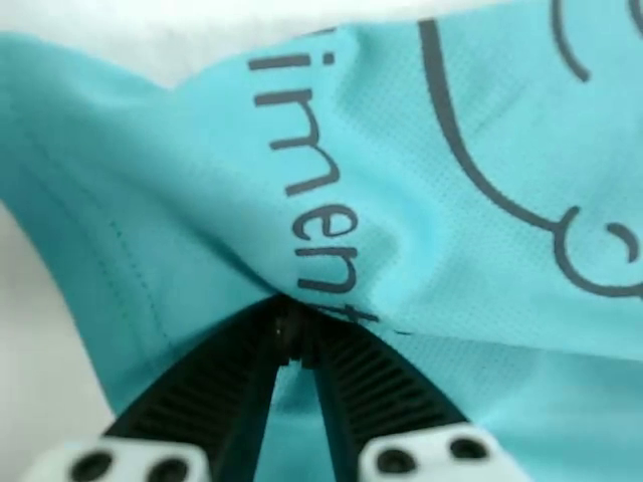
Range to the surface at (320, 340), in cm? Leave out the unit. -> 10.7
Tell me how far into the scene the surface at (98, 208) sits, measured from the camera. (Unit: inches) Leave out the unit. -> 4.2
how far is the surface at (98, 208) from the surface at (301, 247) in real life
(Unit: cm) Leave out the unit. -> 4.8
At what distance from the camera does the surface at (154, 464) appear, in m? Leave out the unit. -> 0.072
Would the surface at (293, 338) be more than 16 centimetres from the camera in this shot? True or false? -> false
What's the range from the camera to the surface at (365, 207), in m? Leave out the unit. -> 0.104
